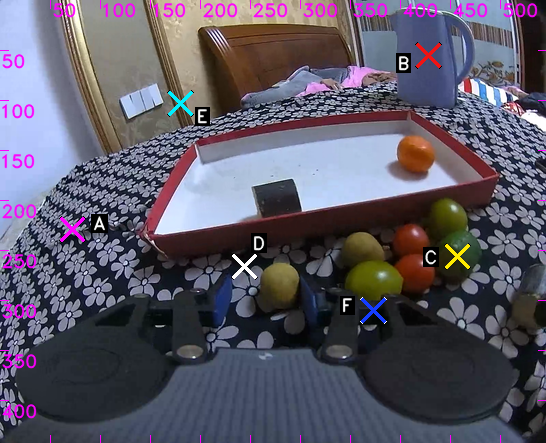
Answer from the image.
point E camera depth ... 96.3 centimetres.
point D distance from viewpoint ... 18.5 centimetres.
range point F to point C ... 8.7 centimetres.
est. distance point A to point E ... 83.2 centimetres.
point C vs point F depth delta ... 3.7 centimetres.
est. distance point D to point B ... 55.4 centimetres.
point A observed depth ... 30.5 centimetres.
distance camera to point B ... 37.1 centimetres.
